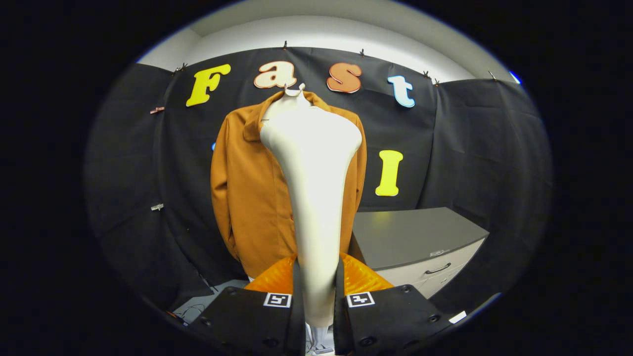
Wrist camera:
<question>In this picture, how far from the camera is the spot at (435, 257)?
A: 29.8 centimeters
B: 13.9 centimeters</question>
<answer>A</answer>
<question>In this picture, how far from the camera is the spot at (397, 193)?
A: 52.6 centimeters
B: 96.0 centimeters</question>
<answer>B</answer>
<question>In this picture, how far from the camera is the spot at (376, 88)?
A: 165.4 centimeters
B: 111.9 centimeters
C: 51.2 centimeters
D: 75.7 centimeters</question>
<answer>D</answer>
